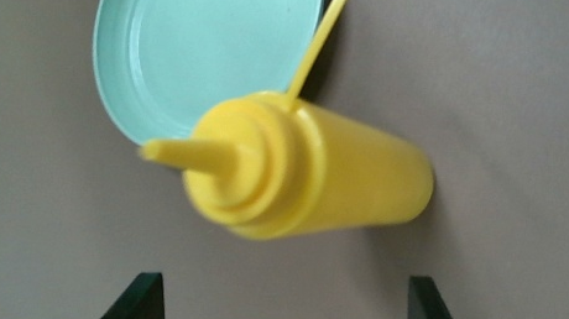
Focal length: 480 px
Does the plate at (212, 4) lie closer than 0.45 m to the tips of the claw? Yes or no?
yes

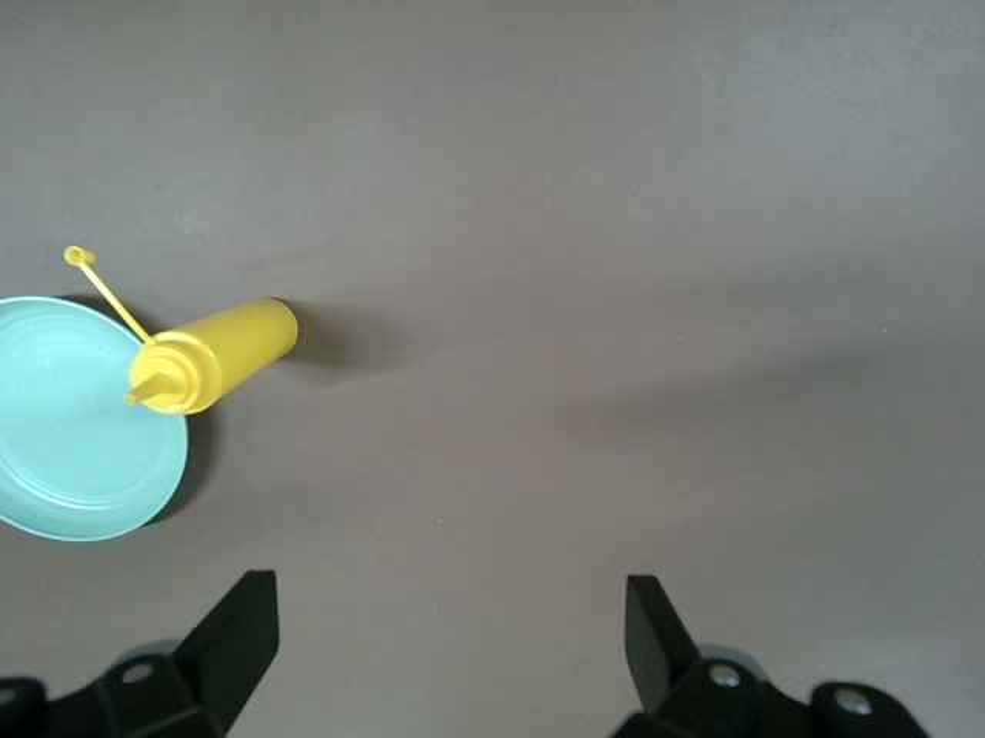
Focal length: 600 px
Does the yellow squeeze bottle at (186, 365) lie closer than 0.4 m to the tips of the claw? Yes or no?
yes

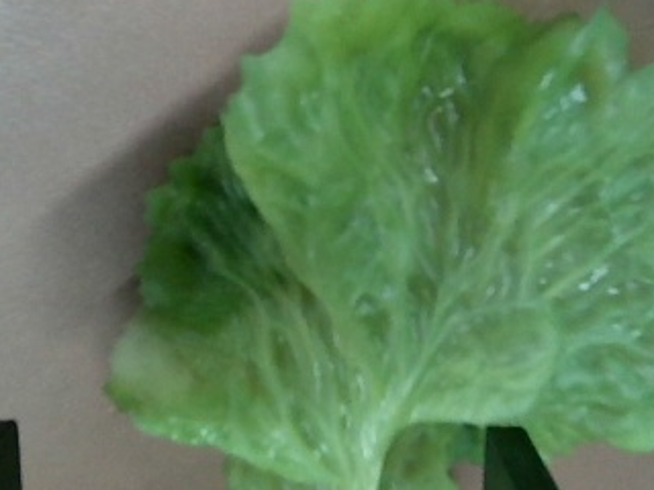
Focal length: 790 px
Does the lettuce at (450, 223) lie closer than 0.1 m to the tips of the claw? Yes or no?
yes

